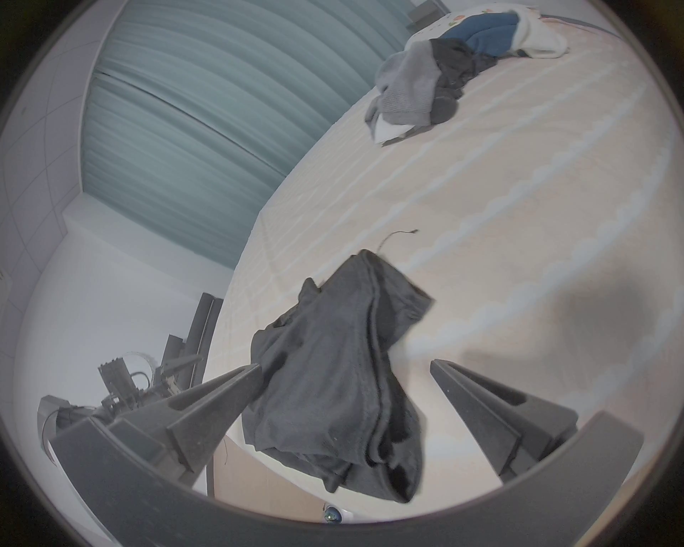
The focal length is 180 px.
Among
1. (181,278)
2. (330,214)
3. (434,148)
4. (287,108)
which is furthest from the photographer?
(181,278)

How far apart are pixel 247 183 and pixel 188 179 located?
61.6 centimetres

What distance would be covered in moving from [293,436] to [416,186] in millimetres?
315

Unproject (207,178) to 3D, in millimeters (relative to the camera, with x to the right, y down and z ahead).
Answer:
(-1253, -892, 1364)

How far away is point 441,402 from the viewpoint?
0.338ft

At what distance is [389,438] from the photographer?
102 millimetres

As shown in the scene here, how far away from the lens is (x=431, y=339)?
0.130 meters

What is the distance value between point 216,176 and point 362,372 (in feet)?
6.434

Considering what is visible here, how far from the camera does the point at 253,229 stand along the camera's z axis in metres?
1.212

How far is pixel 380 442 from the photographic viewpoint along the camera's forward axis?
0.337 ft

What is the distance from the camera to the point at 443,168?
0.612 feet

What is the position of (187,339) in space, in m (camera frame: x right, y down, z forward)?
(-1.741, 0.744, 1.647)

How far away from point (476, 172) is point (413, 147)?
13.6cm

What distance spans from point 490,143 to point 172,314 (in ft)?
9.349

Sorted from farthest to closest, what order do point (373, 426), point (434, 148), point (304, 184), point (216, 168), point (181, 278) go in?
point (181, 278), point (216, 168), point (304, 184), point (434, 148), point (373, 426)

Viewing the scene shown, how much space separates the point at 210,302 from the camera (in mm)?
2038

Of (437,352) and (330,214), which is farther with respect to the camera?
(330,214)

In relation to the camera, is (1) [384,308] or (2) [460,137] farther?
(2) [460,137]

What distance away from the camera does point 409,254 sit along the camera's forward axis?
179 millimetres

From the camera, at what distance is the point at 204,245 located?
78.47 inches

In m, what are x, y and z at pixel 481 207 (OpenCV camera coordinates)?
(0.126, -0.060, 0.137)

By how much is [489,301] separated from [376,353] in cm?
9.4
